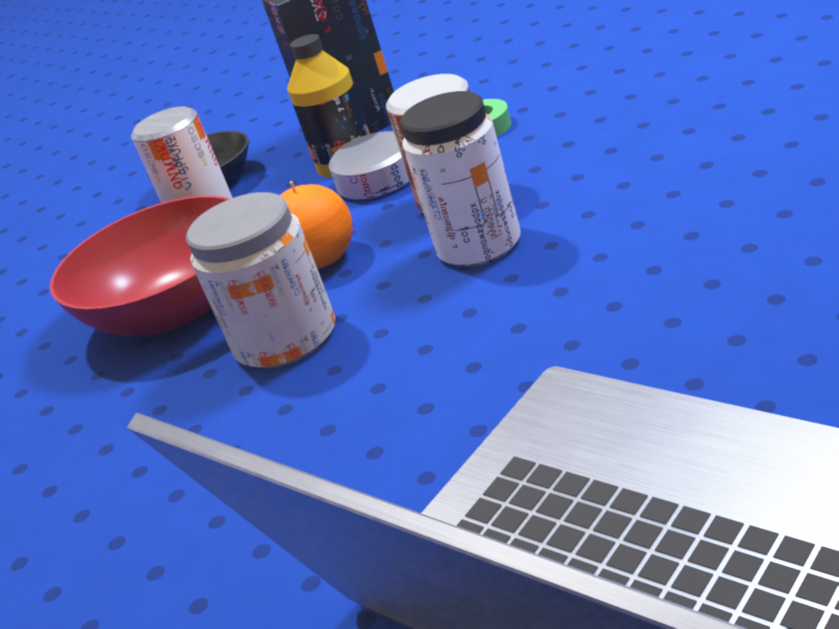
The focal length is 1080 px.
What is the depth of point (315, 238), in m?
0.917
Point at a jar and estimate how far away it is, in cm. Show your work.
Pixel: (460, 178)
Edge pixels: (435, 95), (487, 262)
Size in the image = sqrt((487 - 435)^2 + (262 - 95)^2) = 175 px
Real size ≈ 14.1 cm
Depth = focal length * real size / size in the image = 1080 * 14.1 / 175 = 87.0 cm
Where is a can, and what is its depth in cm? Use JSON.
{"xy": [369, 167], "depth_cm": 102.7}
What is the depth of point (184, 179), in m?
1.028
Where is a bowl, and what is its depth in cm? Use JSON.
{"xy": [136, 272], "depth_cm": 101.3}
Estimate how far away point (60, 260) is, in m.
1.131
